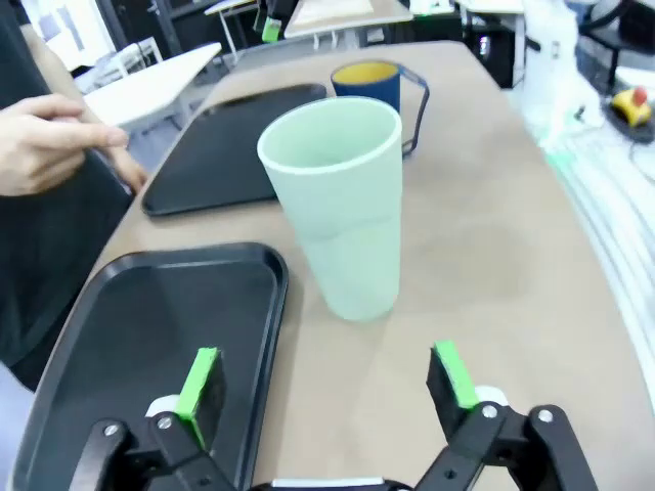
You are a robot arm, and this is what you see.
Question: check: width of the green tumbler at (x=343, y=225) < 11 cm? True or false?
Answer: true

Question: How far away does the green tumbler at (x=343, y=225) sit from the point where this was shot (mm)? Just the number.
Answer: 215

